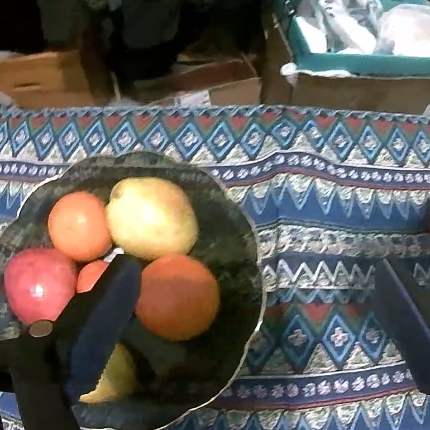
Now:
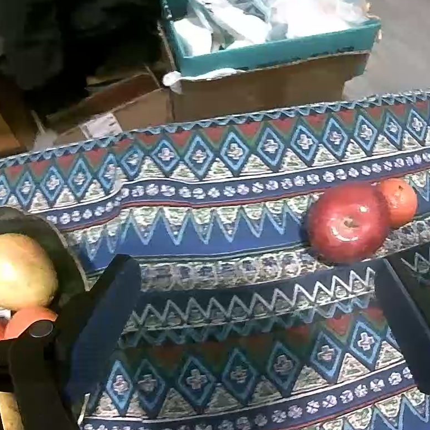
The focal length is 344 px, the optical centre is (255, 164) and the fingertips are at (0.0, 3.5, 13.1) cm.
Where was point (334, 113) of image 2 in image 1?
out of view
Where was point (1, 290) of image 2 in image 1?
[142, 234]
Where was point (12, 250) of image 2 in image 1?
[163, 194]
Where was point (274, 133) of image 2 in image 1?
[401, 134]
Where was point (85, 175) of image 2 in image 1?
[227, 138]
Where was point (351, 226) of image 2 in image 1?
out of view
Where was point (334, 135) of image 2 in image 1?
out of view
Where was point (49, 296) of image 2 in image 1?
[188, 247]
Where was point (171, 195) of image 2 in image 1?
[321, 169]
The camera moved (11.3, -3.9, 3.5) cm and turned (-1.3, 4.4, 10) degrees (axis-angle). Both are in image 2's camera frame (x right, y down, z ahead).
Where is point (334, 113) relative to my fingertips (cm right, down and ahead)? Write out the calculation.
In image 1: out of view, so can't triangulate
Depth ≈ 36.5 cm
Right of the camera ≈ 8.6 cm
Down from the camera ≈ -5.6 cm
From the fingertips = (right, down, depth) − fingertips = (8.6, -5.6, 36.5) − (0.0, 3.5, 13.1) = (8.6, -9.1, 23.4) cm
Between the fingers? no
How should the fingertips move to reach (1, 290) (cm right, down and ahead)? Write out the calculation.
In image 1: (142, 234)
Lens distortion: too large to triangulate
Depth ≈ 21.1 cm
Right of the camera ≈ -20.8 cm
Down from the camera ≈ 10.3 cm
From the fingertips = (right, down, depth) − fingertips = (-20.8, 10.3, 21.1) − (0.0, 3.5, 13.1) = (-20.8, 6.8, 8.0) cm
Between the fingers? no
